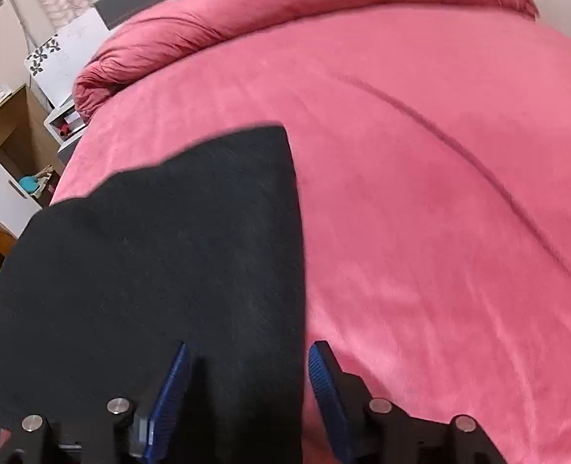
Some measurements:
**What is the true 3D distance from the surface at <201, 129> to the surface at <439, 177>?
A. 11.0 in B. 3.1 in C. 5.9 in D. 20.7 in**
A

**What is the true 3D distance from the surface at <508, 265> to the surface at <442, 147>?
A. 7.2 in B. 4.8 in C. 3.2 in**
B

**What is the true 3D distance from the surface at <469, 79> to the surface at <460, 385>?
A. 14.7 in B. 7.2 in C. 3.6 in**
A

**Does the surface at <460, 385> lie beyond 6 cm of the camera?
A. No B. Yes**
B

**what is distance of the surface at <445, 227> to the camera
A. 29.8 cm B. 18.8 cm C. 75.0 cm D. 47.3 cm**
B

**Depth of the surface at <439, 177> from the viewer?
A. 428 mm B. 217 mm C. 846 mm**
B

